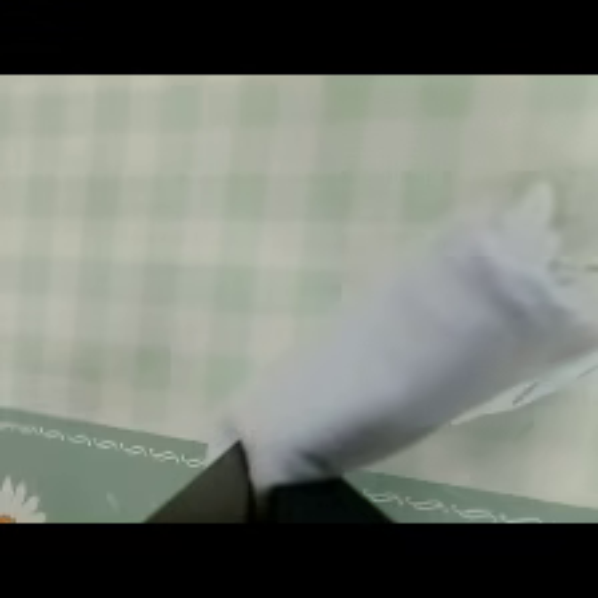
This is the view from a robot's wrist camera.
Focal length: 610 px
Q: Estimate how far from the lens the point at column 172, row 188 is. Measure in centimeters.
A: 57.7cm.
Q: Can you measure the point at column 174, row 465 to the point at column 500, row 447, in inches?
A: 11.4in.
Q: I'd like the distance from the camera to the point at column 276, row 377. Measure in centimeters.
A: 53.5cm.
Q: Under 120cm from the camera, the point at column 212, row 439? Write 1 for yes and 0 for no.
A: 1
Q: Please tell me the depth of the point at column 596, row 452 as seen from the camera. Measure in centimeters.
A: 43.5cm.
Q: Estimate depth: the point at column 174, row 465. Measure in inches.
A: 22.8in.
